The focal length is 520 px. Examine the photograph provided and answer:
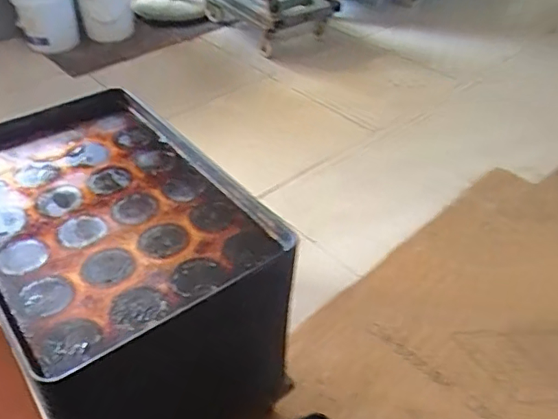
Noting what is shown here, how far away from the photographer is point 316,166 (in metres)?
1.859

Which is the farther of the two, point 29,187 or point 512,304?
point 512,304

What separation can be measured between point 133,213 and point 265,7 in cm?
152.7

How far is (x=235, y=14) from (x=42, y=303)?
197.5 centimetres

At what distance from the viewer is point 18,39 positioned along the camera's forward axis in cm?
226.5

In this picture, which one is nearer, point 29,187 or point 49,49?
point 29,187

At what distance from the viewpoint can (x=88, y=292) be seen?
2.347 feet

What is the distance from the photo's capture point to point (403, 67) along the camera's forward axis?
2.325m

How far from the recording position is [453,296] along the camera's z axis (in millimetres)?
1401

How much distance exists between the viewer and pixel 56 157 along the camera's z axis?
954mm

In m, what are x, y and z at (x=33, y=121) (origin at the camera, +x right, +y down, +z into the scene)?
(-0.493, -0.177, 1.038)

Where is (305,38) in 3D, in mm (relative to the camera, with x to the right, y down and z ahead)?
(119, -782, 2409)

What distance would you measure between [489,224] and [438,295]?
14.56 inches

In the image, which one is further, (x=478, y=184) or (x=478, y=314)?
(x=478, y=184)

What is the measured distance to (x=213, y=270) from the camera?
2.485ft

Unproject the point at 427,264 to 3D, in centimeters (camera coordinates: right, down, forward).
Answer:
(42.3, 15.8, 151.4)

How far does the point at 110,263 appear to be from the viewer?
2.471 feet

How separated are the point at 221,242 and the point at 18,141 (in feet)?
1.615

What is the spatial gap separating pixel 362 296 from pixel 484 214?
563 mm

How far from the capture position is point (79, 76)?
219.9cm

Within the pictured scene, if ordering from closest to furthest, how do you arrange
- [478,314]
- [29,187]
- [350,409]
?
[29,187]
[350,409]
[478,314]

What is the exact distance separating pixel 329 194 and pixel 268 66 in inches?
35.42

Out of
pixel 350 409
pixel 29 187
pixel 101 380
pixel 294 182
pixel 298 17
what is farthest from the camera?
pixel 298 17
